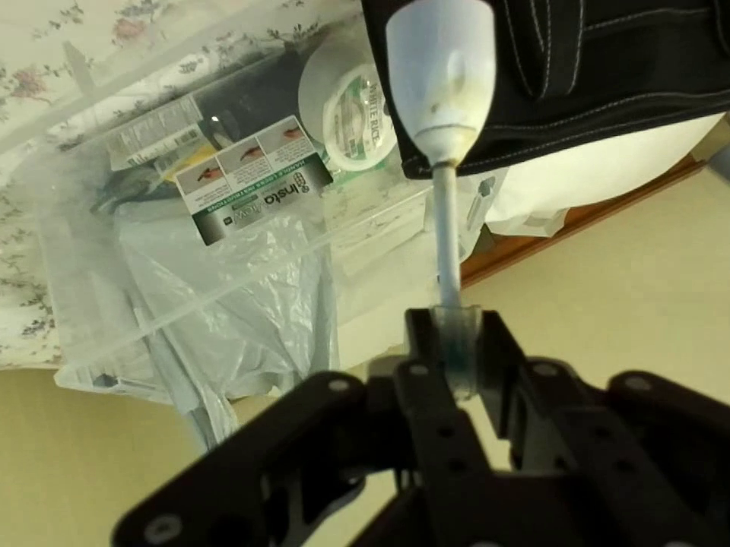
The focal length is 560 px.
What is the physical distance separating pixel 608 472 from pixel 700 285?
172.8 cm

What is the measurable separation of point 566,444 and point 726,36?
1.892 feet

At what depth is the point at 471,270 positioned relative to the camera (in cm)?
167.5

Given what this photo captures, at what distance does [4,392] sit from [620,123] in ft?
4.739

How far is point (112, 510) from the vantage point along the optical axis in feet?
4.838

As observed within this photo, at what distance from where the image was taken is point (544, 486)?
3.64 inches

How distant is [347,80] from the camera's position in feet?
2.184

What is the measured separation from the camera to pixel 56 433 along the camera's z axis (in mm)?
1429

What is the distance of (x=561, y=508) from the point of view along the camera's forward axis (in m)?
0.088

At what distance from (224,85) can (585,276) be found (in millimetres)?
1276

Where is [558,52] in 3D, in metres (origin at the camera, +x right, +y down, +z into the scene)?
(0.152, -0.174, 0.442)

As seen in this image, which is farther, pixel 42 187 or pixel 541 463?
pixel 42 187

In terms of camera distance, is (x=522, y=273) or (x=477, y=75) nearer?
(x=477, y=75)

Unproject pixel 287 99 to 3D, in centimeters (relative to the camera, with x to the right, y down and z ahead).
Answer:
(-9.7, -21.9, 70.0)

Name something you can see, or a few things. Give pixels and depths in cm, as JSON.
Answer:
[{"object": "printed box", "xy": [253, 178], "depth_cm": 61.0}, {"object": "round pot", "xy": [360, 118], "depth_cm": 70.3}]

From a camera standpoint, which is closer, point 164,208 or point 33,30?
point 33,30

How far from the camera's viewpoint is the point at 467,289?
5.568ft

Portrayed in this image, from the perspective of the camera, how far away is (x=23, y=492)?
1290 mm
